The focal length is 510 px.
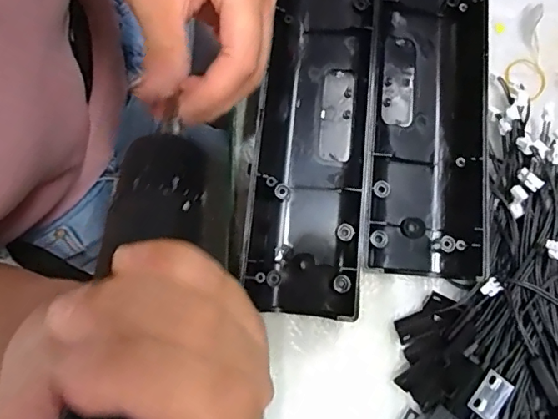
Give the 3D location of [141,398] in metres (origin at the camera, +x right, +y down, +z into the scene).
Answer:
(-0.032, 0.044, 0.133)

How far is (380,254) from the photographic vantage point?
31.1 cm

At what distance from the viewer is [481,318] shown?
299 millimetres

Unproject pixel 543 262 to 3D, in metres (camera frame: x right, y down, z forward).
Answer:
(0.150, 0.029, 0.286)

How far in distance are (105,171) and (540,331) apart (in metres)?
0.348

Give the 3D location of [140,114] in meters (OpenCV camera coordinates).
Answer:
(-0.121, -0.086, 0.455)

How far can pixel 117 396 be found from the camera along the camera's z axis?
133 mm

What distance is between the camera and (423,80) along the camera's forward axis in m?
0.329

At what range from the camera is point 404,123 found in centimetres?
32.2

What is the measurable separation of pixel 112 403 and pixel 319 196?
0.206 metres

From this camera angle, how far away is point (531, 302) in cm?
28.6

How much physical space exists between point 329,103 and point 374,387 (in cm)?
17.5

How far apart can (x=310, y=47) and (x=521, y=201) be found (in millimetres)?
165

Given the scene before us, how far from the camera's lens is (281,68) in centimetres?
32.8

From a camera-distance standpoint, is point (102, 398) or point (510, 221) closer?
point (102, 398)

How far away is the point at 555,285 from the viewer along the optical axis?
28.1 cm

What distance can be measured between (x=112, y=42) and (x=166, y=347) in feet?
1.184

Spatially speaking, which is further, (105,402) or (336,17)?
(336,17)

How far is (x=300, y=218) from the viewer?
1.060ft

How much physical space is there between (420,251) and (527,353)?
0.258ft
